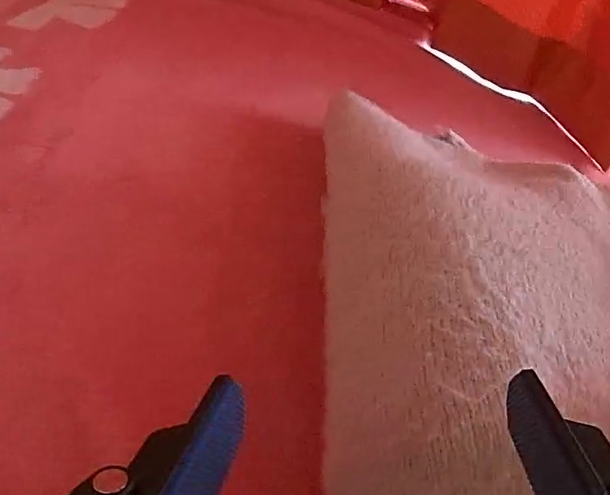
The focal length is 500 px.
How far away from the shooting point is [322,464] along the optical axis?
18.5 cm

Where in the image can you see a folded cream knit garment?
[481, 338]

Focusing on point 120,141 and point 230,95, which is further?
point 230,95

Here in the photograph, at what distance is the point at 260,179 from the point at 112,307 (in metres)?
0.115

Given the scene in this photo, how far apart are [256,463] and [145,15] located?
0.351m

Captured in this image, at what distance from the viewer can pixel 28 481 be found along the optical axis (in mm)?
150

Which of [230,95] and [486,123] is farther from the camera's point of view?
[486,123]

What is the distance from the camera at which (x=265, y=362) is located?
0.690 feet

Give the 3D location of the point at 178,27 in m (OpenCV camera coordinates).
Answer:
(-0.106, -0.176, 0.367)

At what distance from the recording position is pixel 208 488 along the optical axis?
0.289 ft

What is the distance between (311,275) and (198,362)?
75 mm

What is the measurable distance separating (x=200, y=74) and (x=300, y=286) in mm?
183

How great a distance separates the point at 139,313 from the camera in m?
0.209

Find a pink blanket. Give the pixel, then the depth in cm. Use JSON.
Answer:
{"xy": [50, 306], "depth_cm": 19.8}

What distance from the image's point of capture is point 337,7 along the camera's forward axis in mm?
461

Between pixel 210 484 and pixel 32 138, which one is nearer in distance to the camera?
pixel 210 484

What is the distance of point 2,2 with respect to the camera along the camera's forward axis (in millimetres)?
341

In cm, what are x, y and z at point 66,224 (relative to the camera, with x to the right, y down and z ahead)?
(-11.8, -1.1, 22.7)

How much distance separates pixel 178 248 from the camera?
236mm
